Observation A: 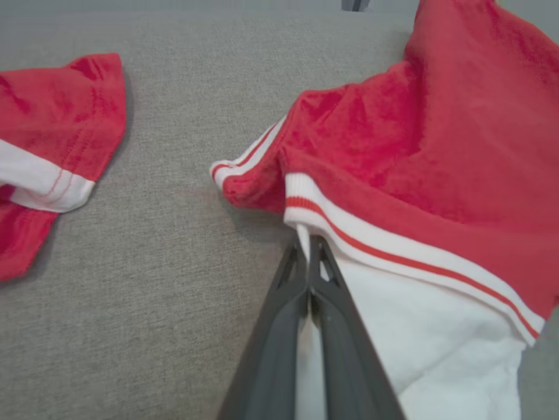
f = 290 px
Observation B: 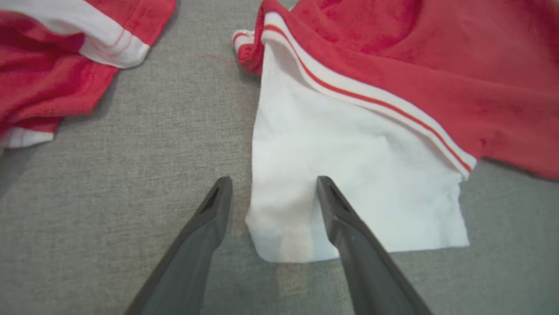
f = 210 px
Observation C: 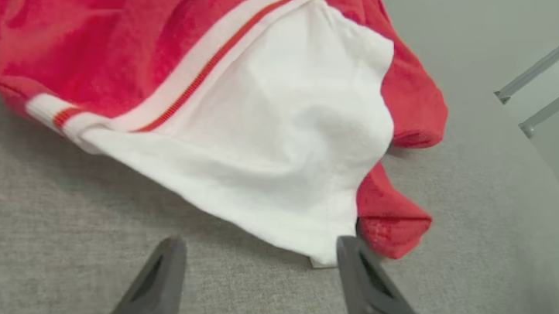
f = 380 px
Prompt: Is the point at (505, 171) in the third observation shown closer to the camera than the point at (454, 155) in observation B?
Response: No

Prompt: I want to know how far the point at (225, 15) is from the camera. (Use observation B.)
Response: 15.6 cm

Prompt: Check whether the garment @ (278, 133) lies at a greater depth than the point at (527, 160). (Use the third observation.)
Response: No

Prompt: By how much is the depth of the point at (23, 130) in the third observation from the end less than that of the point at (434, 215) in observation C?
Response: 10.7 cm

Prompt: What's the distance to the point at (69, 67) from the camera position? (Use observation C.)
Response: 13.7 cm

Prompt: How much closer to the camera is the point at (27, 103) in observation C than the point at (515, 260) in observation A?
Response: 4.0 cm

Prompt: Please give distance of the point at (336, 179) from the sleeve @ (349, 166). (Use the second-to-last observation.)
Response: 1.0 cm

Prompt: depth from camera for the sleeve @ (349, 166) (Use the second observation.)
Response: 12.3 cm

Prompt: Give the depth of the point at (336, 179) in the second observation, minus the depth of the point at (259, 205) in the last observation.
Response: -2.4 cm

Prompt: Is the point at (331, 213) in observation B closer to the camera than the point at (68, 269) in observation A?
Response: Yes

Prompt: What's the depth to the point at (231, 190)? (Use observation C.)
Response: 13.7 cm

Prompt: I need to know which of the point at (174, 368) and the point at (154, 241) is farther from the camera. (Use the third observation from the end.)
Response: The point at (154, 241)

